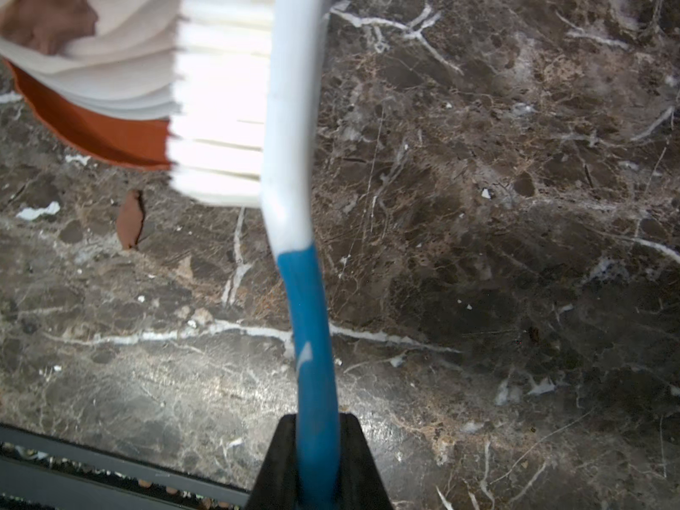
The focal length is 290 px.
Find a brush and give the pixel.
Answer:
(290, 132)

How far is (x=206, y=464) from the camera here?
18.2cm

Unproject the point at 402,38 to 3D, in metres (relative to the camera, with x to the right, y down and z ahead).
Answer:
(0.046, -0.153, 0.226)

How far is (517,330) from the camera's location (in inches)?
8.45

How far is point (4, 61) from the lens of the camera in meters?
0.189

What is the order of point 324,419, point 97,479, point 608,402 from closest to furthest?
point 324,419
point 97,479
point 608,402

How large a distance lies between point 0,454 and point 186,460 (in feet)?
0.415

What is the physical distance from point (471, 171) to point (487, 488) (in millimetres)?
206

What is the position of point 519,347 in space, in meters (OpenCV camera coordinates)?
(0.125, 0.061, 0.214)

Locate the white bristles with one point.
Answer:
[219,110]

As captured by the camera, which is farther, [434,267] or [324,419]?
[434,267]

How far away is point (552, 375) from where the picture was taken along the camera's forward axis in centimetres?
21.4

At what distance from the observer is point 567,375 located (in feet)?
0.707

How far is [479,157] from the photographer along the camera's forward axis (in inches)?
8.80

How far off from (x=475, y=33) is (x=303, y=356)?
0.881 feet

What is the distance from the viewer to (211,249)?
195mm

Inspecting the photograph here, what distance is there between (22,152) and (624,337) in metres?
0.448

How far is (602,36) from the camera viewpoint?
24.3 cm
